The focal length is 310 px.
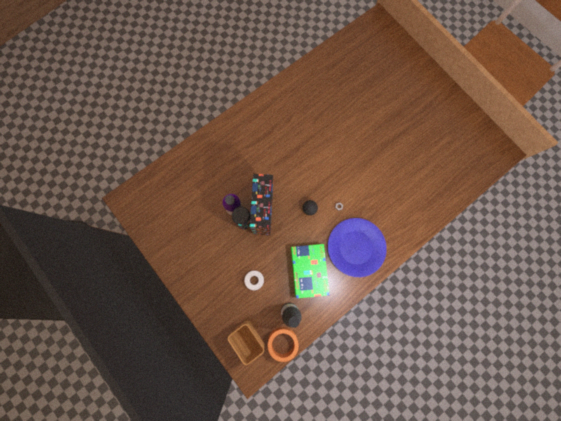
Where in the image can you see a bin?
[246,342]

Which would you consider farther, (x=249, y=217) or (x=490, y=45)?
(x=490, y=45)

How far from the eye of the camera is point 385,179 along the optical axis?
1.200 meters

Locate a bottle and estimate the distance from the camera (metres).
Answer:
(291, 315), 0.906 metres

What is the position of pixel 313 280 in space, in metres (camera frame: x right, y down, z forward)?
(0.111, 0.239, 1.073)

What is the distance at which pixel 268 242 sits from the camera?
3.748 feet

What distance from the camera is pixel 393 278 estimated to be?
189.0 centimetres

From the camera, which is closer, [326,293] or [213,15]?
[326,293]

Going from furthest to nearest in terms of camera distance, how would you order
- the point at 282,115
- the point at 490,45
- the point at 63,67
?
the point at 63,67 > the point at 490,45 > the point at 282,115

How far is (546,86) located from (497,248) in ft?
3.974

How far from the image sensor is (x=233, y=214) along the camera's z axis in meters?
1.020

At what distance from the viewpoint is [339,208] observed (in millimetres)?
1160

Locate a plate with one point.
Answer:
(357, 248)

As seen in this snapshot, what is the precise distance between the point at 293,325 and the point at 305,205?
1.386 feet

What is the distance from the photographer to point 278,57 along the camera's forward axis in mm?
2144

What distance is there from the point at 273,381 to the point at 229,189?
3.947ft

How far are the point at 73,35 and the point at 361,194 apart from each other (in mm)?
2250

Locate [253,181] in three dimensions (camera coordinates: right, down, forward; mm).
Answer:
(-82, -89, 956)

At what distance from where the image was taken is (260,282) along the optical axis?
1.097 meters

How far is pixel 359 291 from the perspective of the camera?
1.120 m
